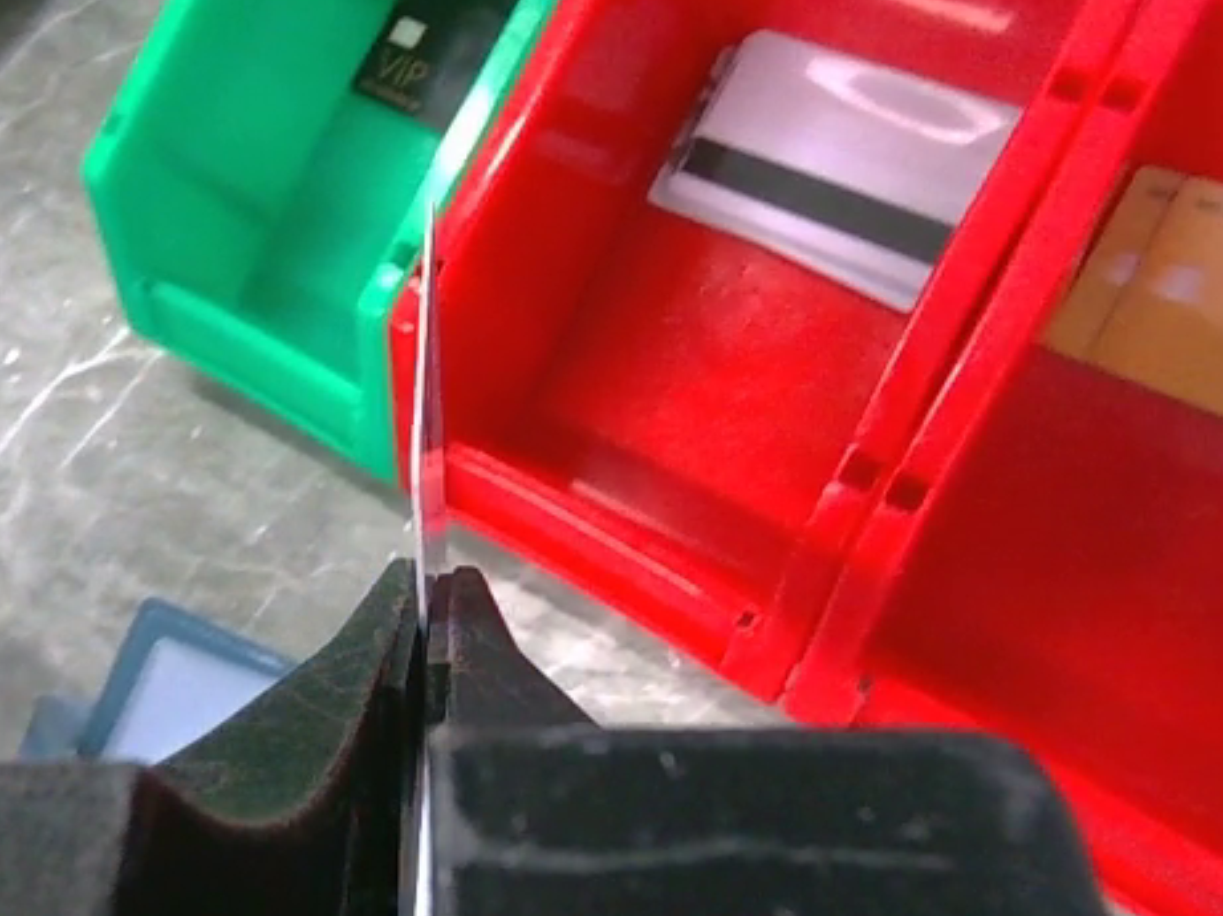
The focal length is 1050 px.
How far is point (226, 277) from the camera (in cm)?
36.6
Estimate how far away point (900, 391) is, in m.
0.21
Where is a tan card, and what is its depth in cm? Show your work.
Position in the image: (1126, 240)
Edge pixels: (1060, 352), (1164, 170)
Apparent span = sqrt((1164 - 1060)^2 + (352 - 170)^2) = 210 px
Physical span ≈ 5.3 cm
Depth = focal length * physical span / apparent span = 1050 * 5.3 / 210 = 26.5 cm
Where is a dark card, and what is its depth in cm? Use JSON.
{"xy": [452, 3], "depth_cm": 35.6}
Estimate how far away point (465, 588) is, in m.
0.13
